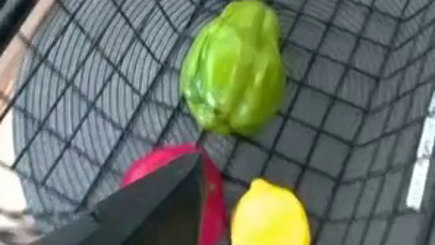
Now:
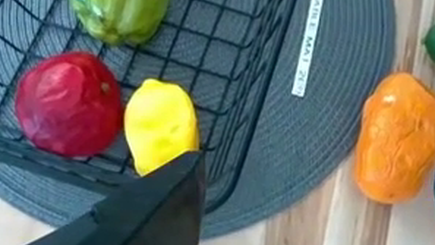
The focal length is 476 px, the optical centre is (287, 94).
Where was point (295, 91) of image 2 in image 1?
[409, 202]
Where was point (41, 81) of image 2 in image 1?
hidden
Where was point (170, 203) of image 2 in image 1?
on the gripper
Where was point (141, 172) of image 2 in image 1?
out of view
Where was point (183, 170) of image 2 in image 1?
on the gripper
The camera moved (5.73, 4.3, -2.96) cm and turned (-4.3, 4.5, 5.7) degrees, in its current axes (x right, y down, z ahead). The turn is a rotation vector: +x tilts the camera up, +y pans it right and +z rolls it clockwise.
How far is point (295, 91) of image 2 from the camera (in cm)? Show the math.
Match in image 1: (409, 202)
Lens distortion: small
Without the rotation = (409, 202) rotated by (4.3, -4.5, -5.7) degrees = (377, 153)
Shift in x = 377 - 295 = 82 px
Pixels from centre = 377 - 287 = 90 px
Depth = (focal length * move right - pixels from centre * move ahead) / shift = (476 * 5.73 - 90 * (-2.96)) / 82 = (2727.48 - (-266.4)) / 82 = 2993.88 / 82 = 36.5 cm
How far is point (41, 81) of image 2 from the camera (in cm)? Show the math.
Match in image 1: hidden, so can't triangulate
Estimated depth ~ 28.6 cm
